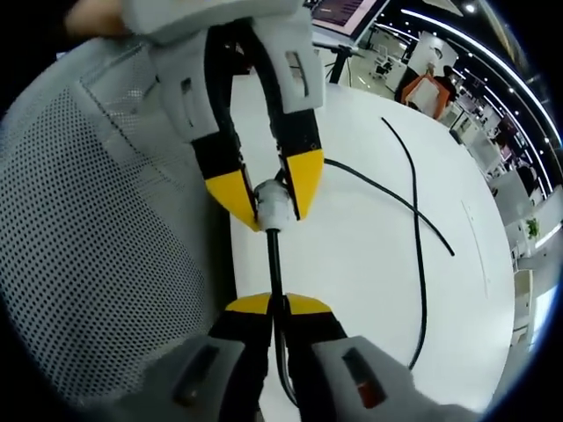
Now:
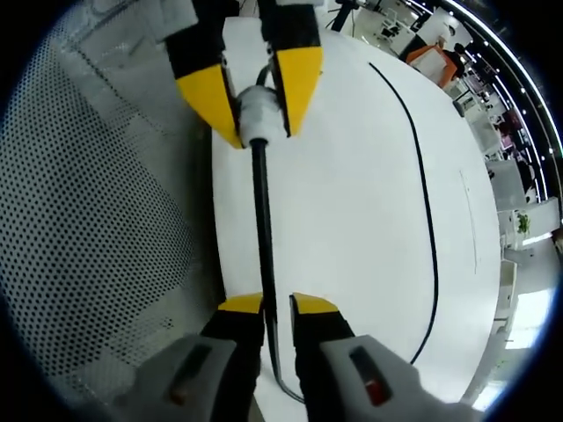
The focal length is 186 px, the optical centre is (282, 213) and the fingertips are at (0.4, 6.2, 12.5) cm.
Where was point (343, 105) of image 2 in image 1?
[347, 162]
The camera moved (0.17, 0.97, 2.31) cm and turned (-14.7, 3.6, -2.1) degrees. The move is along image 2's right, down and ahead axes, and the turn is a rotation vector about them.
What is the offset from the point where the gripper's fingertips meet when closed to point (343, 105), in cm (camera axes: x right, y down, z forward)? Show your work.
In image 1: (347, 162)
Lens distortion: too large to triangulate
Depth by eye ≈ 23.1 cm
Right of the camera ≈ 9.1 cm
Down from the camera ≈ -15.9 cm
From the fingertips = (right, down, depth) − fingertips = (9.1, -15.9, 23.1) − (0.4, 6.2, 12.5) = (8.7, -22.1, 10.6) cm
Between the fingers? no
